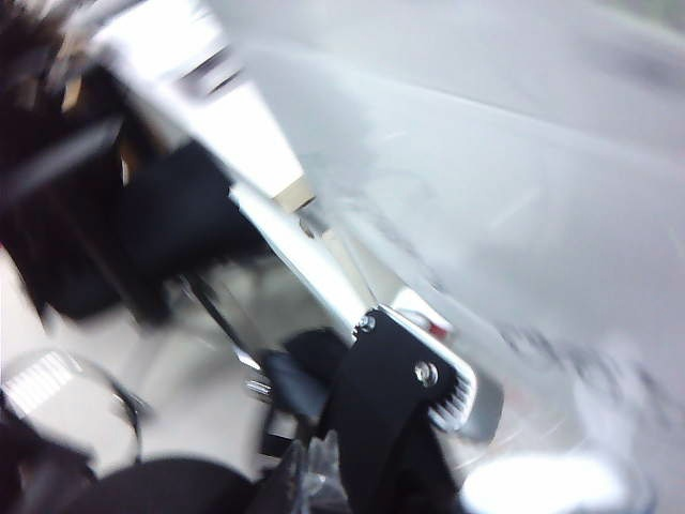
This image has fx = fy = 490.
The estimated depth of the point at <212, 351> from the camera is 1319 millimetres.
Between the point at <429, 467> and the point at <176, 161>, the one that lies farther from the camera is the point at <176, 161>.
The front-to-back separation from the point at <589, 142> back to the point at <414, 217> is 76 millimetres.
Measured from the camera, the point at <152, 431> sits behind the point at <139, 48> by 540 millimetres.
